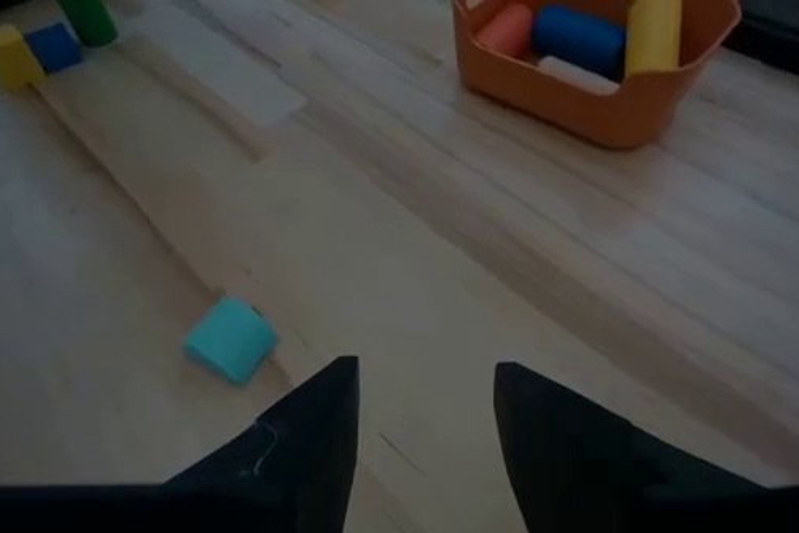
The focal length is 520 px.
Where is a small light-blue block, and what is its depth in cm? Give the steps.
Location: (231, 341)
Endpoints: (202, 318), (260, 362)
Span in pixels = √((260 − 202)² + (362 − 318)²) = 73 px
Real span ≈ 3.4 cm
Depth = focal length × real span / span in pixels = 520 × 3.4 / 73 = 24.2 cm
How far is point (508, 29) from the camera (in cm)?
34.4
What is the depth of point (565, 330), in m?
0.24
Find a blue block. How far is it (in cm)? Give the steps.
Location: (51, 42)
Endpoints: (35, 55), (73, 39)
Span in pixels = √((73 − 35)² + (55 − 39)²) = 41 px
Real span ≈ 3.0 cm
Depth = focal length × real span / span in pixels = 520 × 3.0 / 41 = 38.0 cm
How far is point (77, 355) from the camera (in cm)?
25.0
